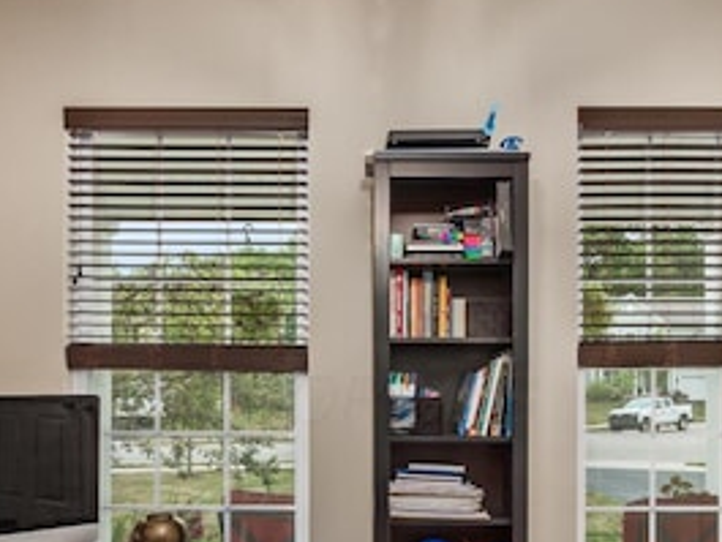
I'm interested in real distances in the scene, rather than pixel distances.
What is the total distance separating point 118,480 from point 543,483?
1.58 m

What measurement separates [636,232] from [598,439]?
775mm

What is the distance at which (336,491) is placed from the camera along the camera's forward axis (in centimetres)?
310

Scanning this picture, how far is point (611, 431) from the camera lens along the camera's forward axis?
10.5 feet

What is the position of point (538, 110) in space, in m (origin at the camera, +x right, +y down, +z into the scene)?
(0.64, -0.56, 3.26)

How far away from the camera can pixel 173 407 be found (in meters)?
3.22

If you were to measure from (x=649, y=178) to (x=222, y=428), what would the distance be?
6.00 ft

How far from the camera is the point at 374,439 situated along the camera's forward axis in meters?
2.82

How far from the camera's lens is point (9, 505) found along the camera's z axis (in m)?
2.39

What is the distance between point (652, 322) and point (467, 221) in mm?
818

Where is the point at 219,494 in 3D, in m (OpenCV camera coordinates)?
(-0.53, 0.85, 3.18)

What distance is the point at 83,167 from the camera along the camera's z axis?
3.28 meters

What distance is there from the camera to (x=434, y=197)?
126 inches

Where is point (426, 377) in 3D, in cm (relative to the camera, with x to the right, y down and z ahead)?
(24, 39, 310)

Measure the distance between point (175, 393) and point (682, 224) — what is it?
197 cm

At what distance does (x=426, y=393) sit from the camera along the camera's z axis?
2906 mm

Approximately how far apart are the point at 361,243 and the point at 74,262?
105 centimetres

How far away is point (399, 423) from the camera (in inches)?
112
